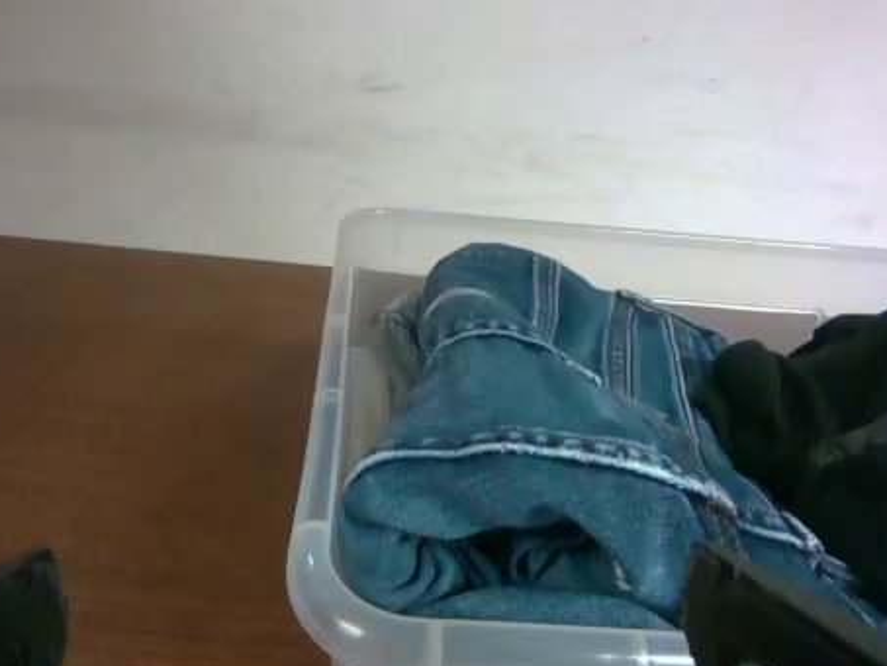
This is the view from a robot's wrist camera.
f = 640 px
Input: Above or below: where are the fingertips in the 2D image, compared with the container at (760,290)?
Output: below
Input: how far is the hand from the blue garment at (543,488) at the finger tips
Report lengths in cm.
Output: 8.7 cm
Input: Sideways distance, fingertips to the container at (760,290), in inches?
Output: 8.9 in right
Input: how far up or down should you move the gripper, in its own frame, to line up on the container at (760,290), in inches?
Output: 2.3 in down
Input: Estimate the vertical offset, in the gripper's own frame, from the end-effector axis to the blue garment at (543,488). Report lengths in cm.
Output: 3.5 cm down
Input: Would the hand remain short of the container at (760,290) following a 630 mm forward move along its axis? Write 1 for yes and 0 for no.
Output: 0
